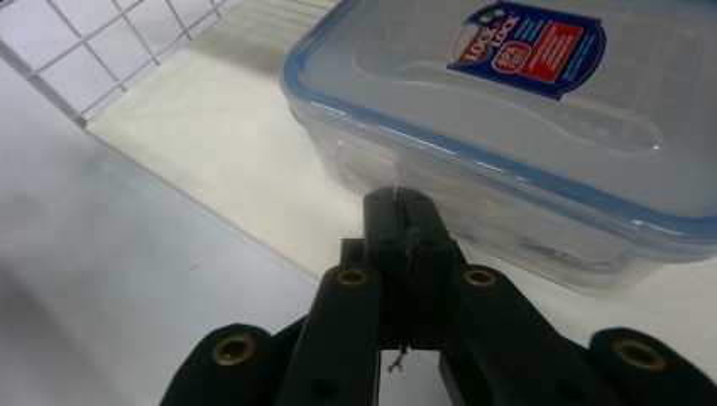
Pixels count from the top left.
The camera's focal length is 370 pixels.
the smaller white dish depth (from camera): No smaller white dish in this image
